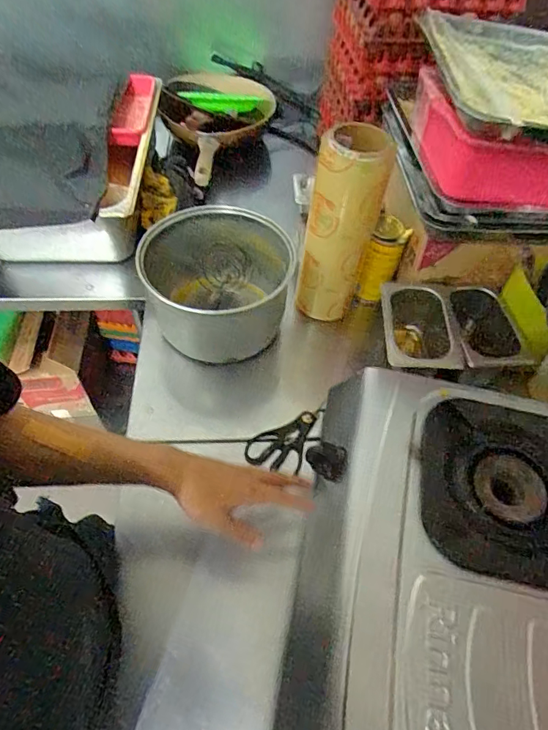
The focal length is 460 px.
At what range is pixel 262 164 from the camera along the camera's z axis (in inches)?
43.67

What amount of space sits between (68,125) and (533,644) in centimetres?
113.6

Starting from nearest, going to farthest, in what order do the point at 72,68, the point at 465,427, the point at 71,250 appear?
the point at 465,427 → the point at 71,250 → the point at 72,68

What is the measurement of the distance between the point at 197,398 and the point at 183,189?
1.540 ft

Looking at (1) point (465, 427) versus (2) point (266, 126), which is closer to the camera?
(1) point (465, 427)

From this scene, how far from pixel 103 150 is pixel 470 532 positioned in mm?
931

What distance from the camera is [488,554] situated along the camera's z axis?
50.6 centimetres

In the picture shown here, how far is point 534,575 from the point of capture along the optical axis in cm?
49.2

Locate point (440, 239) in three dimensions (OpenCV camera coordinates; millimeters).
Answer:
(257, -194, 707)

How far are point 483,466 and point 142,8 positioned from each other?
4.440 ft

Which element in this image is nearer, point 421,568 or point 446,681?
point 446,681

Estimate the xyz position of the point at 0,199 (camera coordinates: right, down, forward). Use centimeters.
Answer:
(-48.7, -29.6, 81.8)

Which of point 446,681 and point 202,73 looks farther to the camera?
point 202,73

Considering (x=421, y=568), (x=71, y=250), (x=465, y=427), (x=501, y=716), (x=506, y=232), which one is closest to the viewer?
(x=501, y=716)

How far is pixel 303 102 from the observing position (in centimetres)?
123.5

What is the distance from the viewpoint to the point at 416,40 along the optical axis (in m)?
0.751

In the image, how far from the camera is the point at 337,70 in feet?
3.287

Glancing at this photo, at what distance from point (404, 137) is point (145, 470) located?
0.662 metres

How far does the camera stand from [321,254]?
29.04 inches

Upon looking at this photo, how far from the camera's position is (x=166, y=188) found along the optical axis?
3.150 feet

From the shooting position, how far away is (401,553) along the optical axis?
50.6 centimetres

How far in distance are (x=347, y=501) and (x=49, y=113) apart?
0.987m

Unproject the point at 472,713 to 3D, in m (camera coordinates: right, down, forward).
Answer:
(0.179, 0.315, 0.414)
